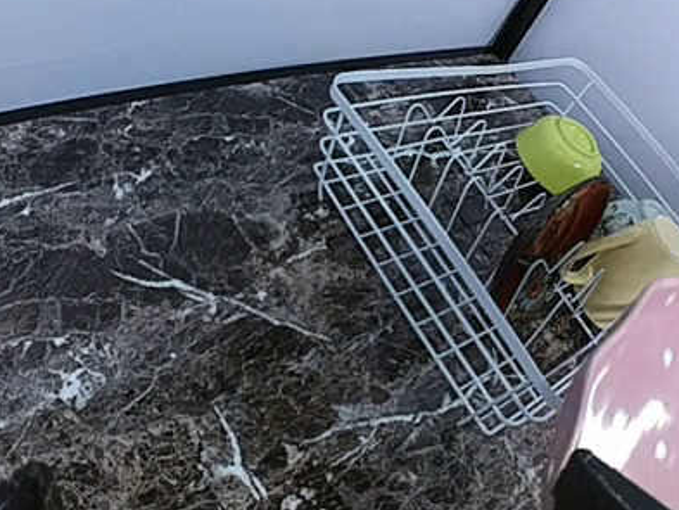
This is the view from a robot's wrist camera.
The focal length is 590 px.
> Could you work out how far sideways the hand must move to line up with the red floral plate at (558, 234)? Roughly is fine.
21 centimeters to the right
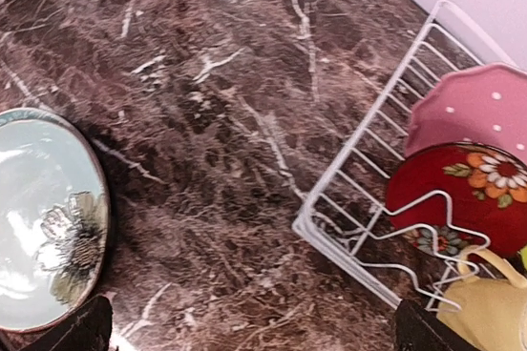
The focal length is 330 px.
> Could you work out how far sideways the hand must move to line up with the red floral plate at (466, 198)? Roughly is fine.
19 centimeters to the right
